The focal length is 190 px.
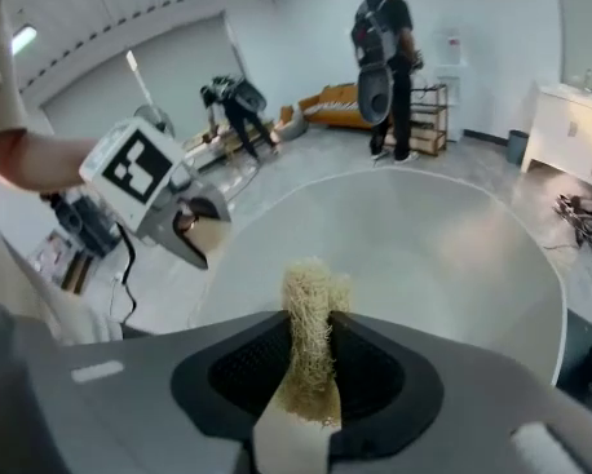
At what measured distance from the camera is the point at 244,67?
109.54 inches

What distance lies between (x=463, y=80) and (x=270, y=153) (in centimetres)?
281.1

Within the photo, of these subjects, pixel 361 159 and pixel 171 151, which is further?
pixel 361 159

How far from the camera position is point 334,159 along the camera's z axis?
219.0 cm

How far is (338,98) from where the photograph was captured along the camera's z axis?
2.694m

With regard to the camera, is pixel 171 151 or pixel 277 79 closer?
pixel 171 151

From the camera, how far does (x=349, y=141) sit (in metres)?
2.443

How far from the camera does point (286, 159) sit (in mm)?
2607

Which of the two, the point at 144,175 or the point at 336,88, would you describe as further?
the point at 336,88

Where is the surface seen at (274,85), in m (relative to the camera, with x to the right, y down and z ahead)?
(-0.468, -2.917, 3.133)

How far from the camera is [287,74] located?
3073mm

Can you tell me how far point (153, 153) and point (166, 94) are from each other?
3957mm

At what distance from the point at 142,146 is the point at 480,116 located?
9.188 ft

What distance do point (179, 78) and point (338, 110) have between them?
9.262 feet

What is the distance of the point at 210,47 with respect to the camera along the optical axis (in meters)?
2.397

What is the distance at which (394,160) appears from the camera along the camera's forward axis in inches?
68.51

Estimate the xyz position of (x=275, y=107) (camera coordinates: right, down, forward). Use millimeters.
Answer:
(-442, -2569, 3396)

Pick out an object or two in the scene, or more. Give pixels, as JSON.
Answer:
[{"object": "yellowish fibre scrubber", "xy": [309, 304]}]
